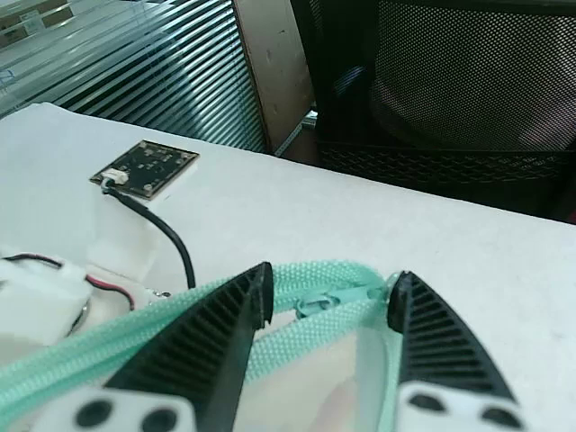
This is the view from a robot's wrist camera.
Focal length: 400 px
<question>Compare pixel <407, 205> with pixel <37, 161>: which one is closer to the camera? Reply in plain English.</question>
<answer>I'd say pixel <407, 205>.</answer>
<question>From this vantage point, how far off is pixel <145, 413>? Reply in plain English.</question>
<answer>Estimated at 7.3cm.</answer>
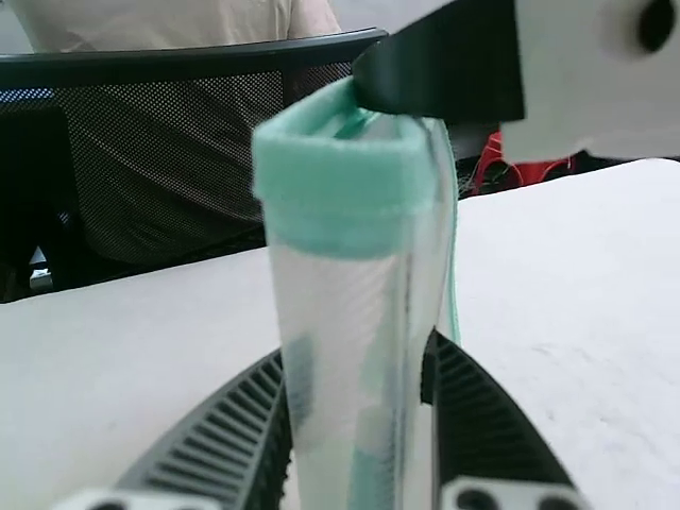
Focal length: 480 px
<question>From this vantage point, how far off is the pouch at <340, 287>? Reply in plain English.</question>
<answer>Estimated at 9.2cm.</answer>
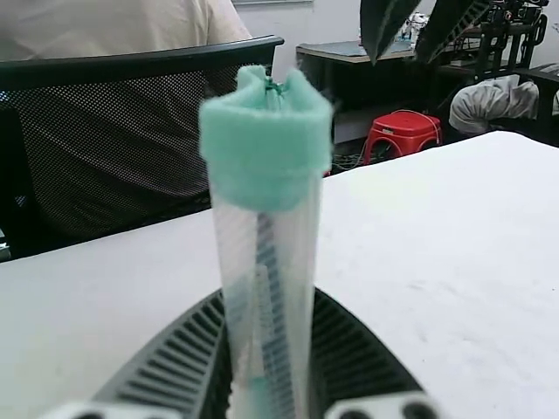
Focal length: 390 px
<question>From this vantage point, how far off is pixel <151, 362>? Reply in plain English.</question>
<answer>Estimated at 9.0cm.</answer>
